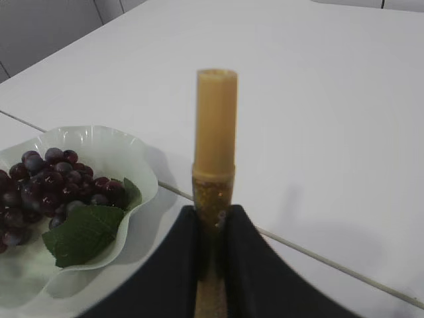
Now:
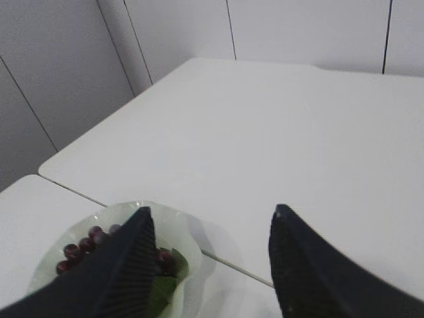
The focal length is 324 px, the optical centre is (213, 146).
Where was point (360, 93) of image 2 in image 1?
[357, 23]
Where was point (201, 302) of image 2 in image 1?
[155, 239]
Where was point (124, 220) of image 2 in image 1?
[72, 147]
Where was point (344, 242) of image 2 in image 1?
[327, 176]
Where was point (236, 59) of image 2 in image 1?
out of view
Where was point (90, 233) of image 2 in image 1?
[22, 158]
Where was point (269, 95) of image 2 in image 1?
[254, 24]
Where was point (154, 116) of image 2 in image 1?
[120, 43]
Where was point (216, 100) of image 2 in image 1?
[194, 28]
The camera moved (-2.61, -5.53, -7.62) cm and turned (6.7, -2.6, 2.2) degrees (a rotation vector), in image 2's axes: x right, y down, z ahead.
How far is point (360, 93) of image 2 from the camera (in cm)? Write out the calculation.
Match in image 1: (357, 23)
Lens distortion: small
With the camera's turn undone = (357, 23) rotated by (-6.7, 2.6, -2.2) degrees = (365, 57)
Disparity in y = 57 − 93 = -36 px
Pixels from centre = 57 − 146 = -89 px
Depth = (focal length × move down − pixels from centre × move ahead) / disparity = (324 × (-5.53) − (-89) × (-7.62)) / (-36) = (-1791.72 − 678.18) / (-36) = -2469.9 / (-36) = 68.6 cm
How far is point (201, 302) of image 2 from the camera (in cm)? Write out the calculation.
Match in image 1: (155, 239)
Lens distortion: small
With the camera's turn undone = (155, 239) rotated by (-6.7, 2.6, -2.2) degrees = (172, 283)
Disparity in x = 172 − 201 = -29 px
Pixels from centre = 172 − 213 = -41 px
Depth = (focal length × move right − pixels from centre × move ahead) / disparity = (324 × (-2.61) − (-41) × (-7.62)) / (-29) = (-845.64 − 312.42) / (-29) = -1158.06 / (-29) = 39.9 cm
